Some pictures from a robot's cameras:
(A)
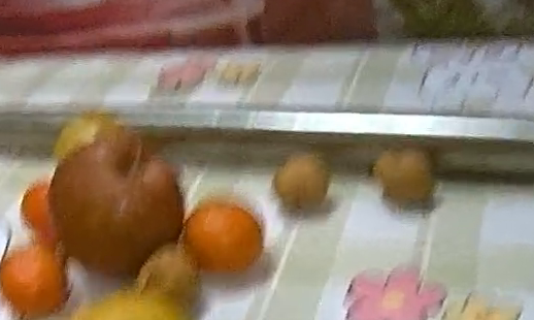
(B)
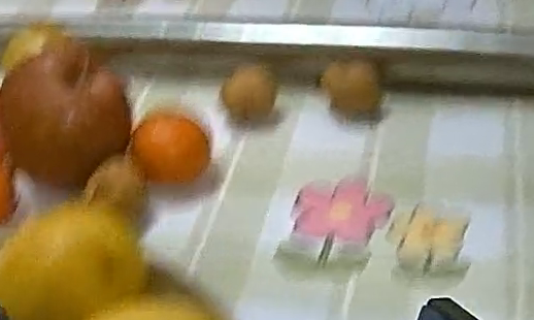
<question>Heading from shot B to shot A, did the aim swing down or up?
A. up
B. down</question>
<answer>A. up</answer>
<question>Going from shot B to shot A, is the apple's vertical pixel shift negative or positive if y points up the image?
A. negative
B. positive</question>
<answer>A. negative</answer>
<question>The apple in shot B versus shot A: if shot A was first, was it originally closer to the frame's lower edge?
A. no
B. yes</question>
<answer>B. yes</answer>
